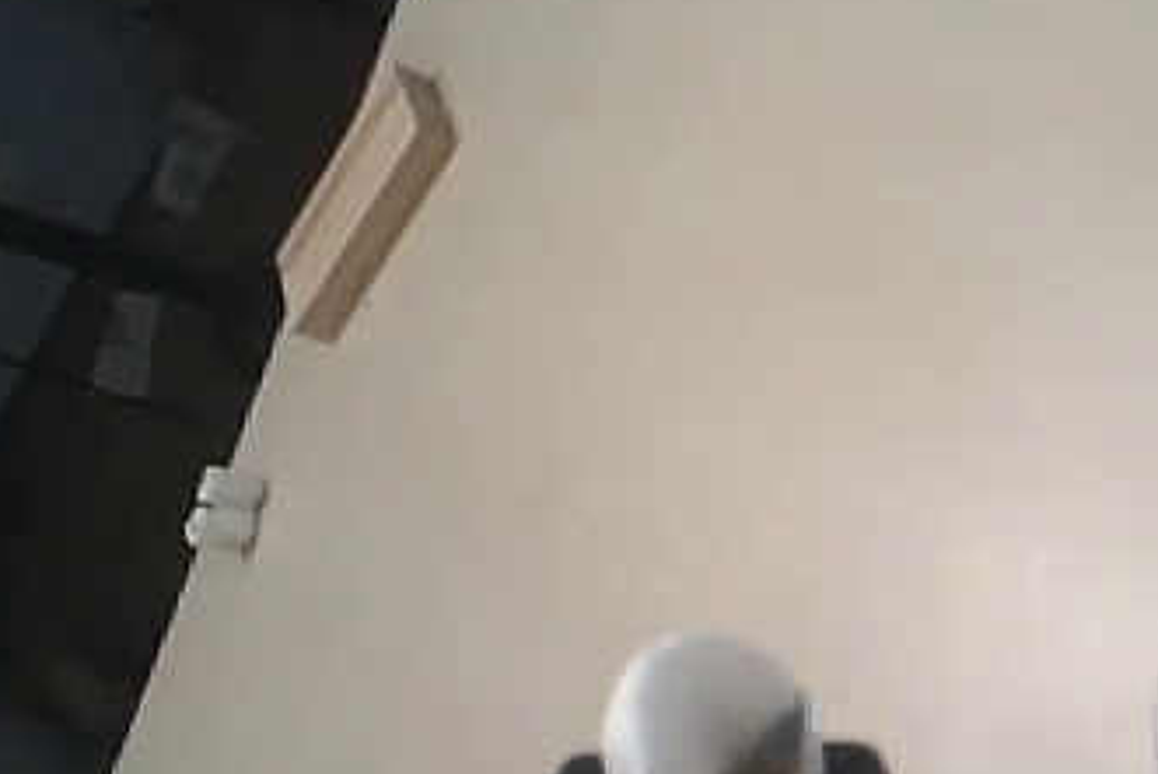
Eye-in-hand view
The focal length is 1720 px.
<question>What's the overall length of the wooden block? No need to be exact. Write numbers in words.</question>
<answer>One hundred twenty-one millimetres.</answer>
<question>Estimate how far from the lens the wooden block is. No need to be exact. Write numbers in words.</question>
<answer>Seven hundred one millimetres.</answer>
